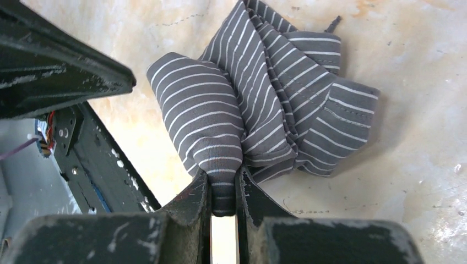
Can you see if the grey striped underwear located at (261, 108) is left of the fingertips? (yes/no)
No
I need the approach-axis distance from the fingertips to the grey striped underwear located at (261, 108). I need it in inches.
0.5 in
